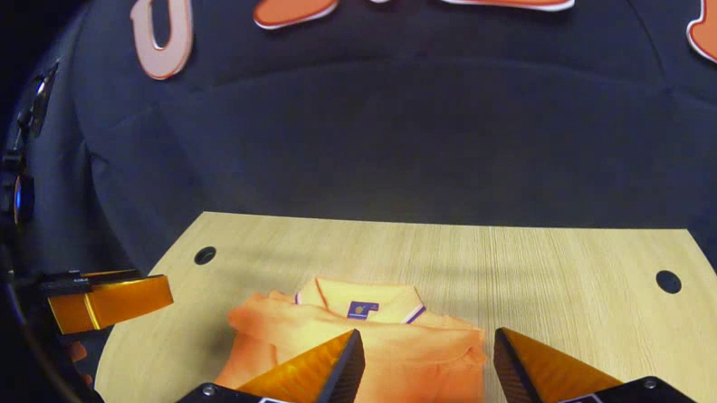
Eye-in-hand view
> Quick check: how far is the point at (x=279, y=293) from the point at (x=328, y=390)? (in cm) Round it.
approximately 32 cm
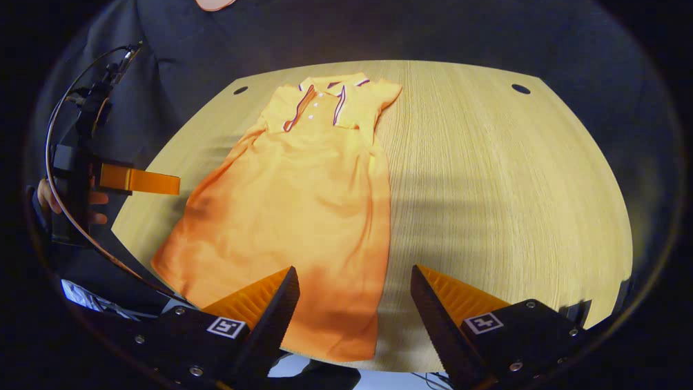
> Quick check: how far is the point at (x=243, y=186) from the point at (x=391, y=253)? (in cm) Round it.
approximately 23 cm
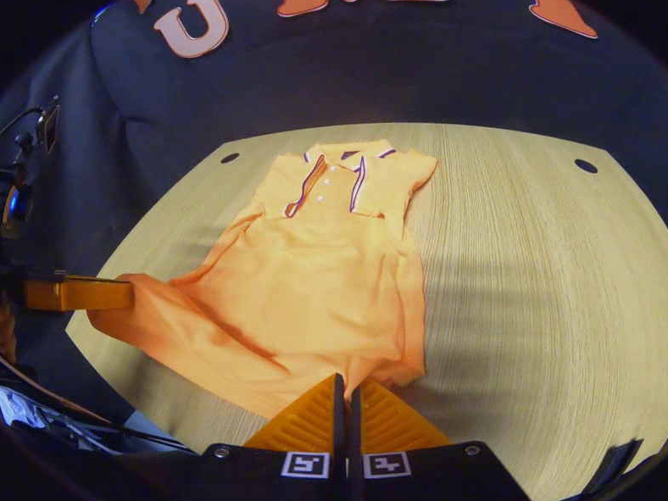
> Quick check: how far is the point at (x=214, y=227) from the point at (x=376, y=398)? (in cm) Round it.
approximately 39 cm
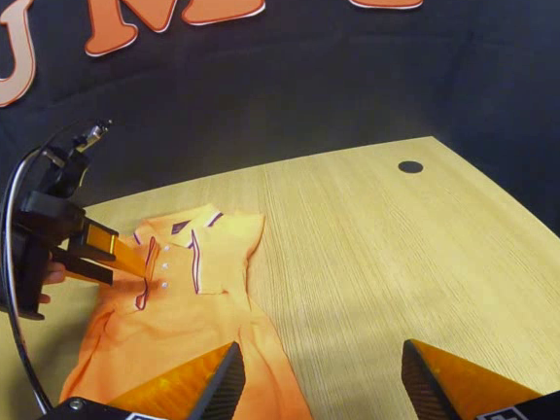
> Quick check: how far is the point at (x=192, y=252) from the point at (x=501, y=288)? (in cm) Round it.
approximately 44 cm
